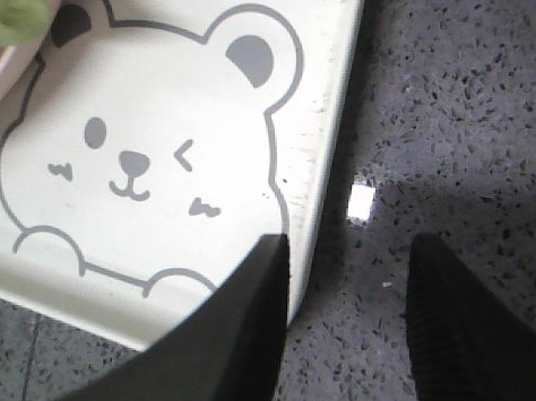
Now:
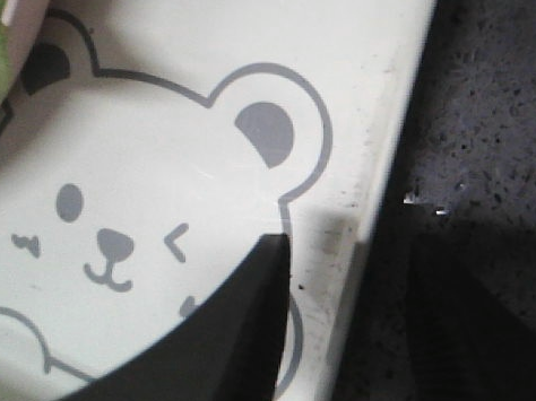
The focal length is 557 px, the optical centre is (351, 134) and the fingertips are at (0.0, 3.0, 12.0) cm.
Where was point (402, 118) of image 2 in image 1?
[357, 38]
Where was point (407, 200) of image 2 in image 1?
[365, 106]
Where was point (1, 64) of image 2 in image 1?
[40, 5]
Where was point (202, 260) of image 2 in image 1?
[206, 168]
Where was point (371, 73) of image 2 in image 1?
[331, 4]
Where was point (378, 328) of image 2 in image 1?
[347, 209]
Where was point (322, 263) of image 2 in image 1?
[300, 159]
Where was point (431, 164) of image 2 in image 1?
[383, 74]
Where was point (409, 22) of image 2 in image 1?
out of view
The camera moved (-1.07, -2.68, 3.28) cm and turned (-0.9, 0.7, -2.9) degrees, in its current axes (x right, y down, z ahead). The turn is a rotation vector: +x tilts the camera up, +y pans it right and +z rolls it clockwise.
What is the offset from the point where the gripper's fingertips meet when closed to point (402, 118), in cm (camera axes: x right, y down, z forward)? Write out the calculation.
In image 1: (357, 38)
Lens distortion: small
Corrected for the turn = (357, 38) rotated by (0.9, -0.7, 2.9) degrees = (355, 29)
Shift in y = 29 - 118 = -89 px
Pixels from centre = 29 - 134 = -105 px
Depth = (focal length * move down - pixels from centre * move ahead) / shift = (557 * (-2.68) - (-105) * 3.28) / (-89) = (-1492.76 - (-344.4)) / (-89) = -1148.36 / (-89) = 12.9 cm
Right of the camera = (x - centre x) * depth / focal length = (402 - 351) * 12.9 / 557 = 1.2 cm
Down from the camera = (y - centre y) * depth / focal length = (118 - 134) * 12.9 / 557 = -0.4 cm
From the fingertips = (right, down, depth) - fingertips = (1.2, -0.4, 12.9) - (0.0, 3.0, 12.0) = (1.2, -3.4, 0.9) cm
Between the fingers? no
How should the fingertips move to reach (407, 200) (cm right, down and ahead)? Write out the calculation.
In image 1: (365, 106)
Lens distortion: small
Corrected for the turn = (365, 106) rotated by (0.9, -0.7, 2.9) degrees = (360, 98)
Shift in y = 98 - 200 = -102 px
Pixels from centre = 98 - 134 = -36 px
Depth = (focal length * move down - pixels from centre * move ahead) / shift = (557 * (-2.68) - (-36) * 3.28) / (-102) = (-1492.76 - (-118.08)) / (-102) = -1374.68 / (-102) = 13.5 cm
Right of the camera = (x - centre x) * depth / focal length = (407 - 351) * 13.5 / 557 = 1.4 cm
Down from the camera = (y - centre y) * depth / focal length = (200 - 134) * 13.5 / 557 = 1.6 cm
From the fingertips = (right, down, depth) - fingertips = (1.4, 1.6, 13.5) - (0.0, 3.0, 12.0) = (1.4, -1.4, 1.5) cm
Between the fingers? no
